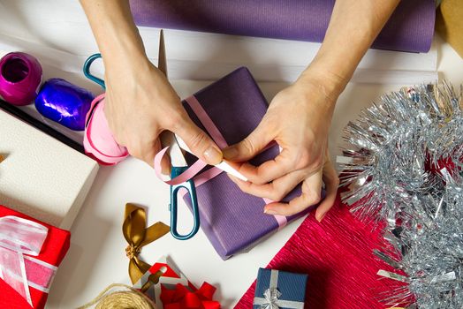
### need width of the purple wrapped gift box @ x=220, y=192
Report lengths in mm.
Something like 114 mm.

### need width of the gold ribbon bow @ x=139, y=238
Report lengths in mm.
Something like 45 mm.

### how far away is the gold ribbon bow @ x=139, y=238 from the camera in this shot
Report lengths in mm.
It's 851 mm away.

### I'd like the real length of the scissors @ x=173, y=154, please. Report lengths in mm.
Roughly 189 mm at its longest.

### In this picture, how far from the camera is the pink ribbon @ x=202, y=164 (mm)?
About 791 mm from the camera.

